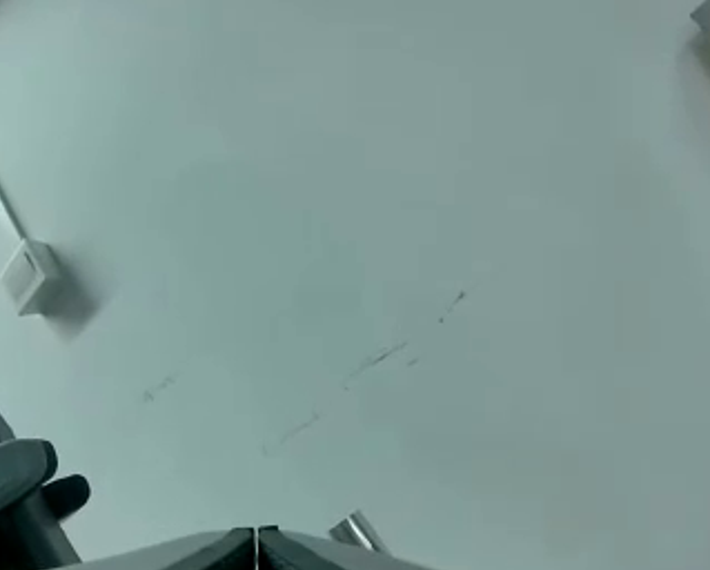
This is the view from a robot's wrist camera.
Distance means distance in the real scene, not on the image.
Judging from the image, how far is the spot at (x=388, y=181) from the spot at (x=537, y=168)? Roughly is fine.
185 mm
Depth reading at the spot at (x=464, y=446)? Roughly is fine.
381 mm
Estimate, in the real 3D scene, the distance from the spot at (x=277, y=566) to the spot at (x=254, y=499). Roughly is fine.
378 mm
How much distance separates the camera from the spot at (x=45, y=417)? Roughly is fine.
367 mm
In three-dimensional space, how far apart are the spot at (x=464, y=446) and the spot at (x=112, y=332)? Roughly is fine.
490 mm
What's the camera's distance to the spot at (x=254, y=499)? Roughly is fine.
368 mm
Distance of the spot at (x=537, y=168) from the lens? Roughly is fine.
411 mm
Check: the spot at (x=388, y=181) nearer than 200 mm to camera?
no
